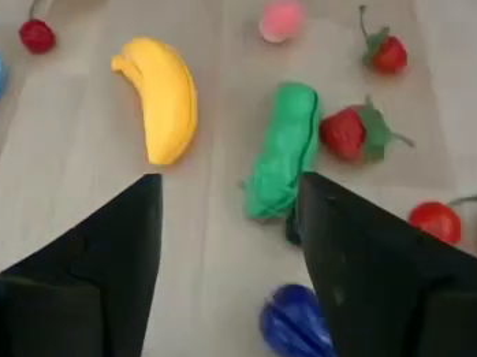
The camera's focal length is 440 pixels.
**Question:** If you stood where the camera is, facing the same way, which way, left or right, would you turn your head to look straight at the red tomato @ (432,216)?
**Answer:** Right

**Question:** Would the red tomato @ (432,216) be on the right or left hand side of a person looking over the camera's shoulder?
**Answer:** Right

